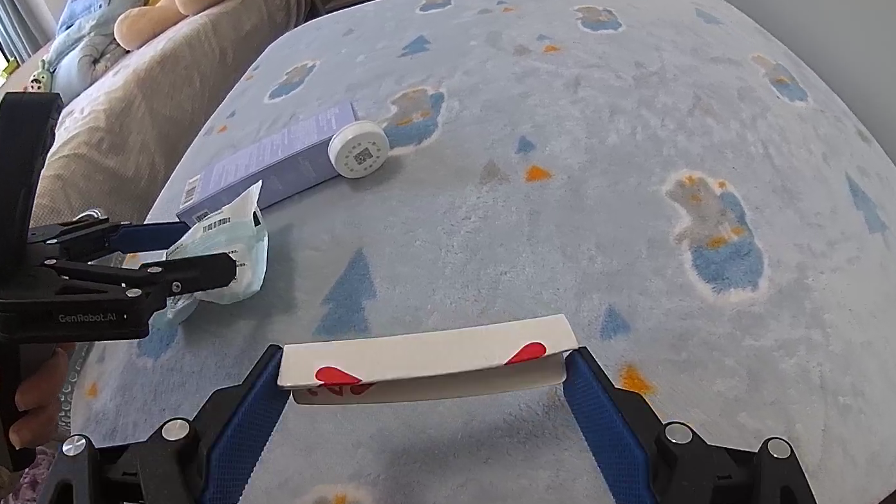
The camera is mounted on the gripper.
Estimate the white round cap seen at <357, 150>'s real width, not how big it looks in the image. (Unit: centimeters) I'd put it at 3.8 cm.
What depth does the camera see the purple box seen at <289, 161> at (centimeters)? That's 24.8 cm.
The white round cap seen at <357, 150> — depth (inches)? Estimated at 9.5 in.
